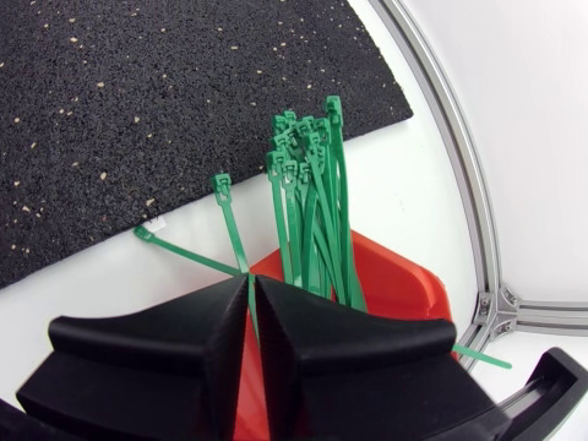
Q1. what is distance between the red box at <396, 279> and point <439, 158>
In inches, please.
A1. Best guess: 11.1 inches.

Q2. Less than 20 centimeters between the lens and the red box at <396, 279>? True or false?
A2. True

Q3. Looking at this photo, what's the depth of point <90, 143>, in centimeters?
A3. That's 14.6 centimeters.

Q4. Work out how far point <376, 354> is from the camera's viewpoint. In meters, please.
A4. The depth is 0.038 meters.

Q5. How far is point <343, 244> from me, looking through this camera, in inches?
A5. Looks like 6.3 inches.

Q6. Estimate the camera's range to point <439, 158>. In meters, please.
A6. 0.354 meters.

